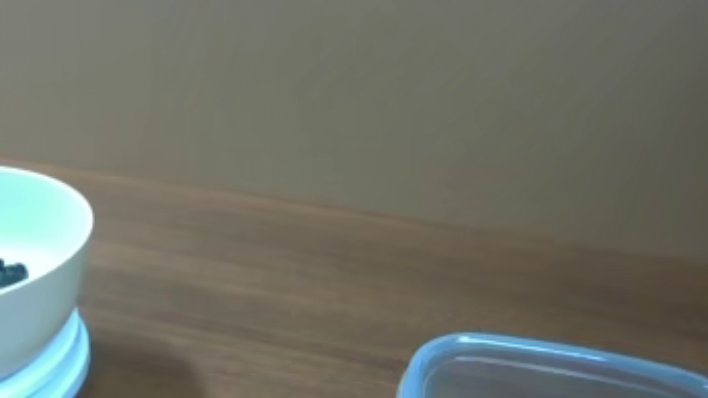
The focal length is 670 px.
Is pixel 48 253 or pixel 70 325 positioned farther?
pixel 48 253

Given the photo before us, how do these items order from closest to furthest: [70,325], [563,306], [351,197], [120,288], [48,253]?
[70,325] → [48,253] → [120,288] → [563,306] → [351,197]

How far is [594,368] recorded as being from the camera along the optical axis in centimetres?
33.4

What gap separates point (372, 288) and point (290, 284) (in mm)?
63

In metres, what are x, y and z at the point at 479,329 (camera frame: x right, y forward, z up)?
(0.087, 0.478, -0.092)

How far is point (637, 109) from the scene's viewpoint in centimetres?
57.3

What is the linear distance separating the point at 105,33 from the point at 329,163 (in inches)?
9.49

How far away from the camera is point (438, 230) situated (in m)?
0.617

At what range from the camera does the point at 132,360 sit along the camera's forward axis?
1.301 ft

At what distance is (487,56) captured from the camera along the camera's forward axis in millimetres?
570

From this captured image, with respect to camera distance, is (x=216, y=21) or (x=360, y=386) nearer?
(x=360, y=386)

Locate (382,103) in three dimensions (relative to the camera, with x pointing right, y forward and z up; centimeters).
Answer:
(2.4, 59.6, 8.4)

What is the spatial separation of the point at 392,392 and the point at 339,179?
0.267 metres

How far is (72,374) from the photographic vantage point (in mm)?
344

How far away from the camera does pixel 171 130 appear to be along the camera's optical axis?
2.074 feet

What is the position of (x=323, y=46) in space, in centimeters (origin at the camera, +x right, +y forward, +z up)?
(-2.8, 58.3, 13.3)

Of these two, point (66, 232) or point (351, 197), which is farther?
point (351, 197)

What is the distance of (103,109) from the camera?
632 mm

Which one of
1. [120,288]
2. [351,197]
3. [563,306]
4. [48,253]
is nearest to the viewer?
[48,253]

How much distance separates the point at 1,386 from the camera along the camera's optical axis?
0.301 metres

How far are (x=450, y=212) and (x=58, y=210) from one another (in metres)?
0.365

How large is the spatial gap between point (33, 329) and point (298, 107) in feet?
1.168

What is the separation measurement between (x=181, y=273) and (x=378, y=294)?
150 millimetres
